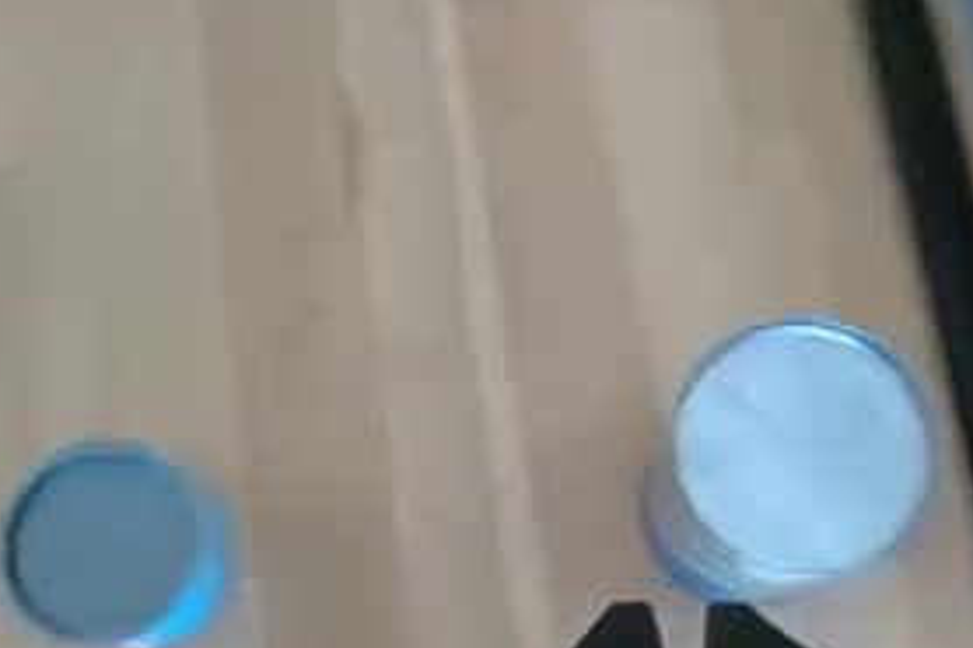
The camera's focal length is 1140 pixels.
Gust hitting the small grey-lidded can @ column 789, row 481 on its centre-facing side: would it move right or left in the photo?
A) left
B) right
B
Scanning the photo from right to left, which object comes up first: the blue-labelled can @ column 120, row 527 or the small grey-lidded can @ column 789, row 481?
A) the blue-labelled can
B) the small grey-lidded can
B
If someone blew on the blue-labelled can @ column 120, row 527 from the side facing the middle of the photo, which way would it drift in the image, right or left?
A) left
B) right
A
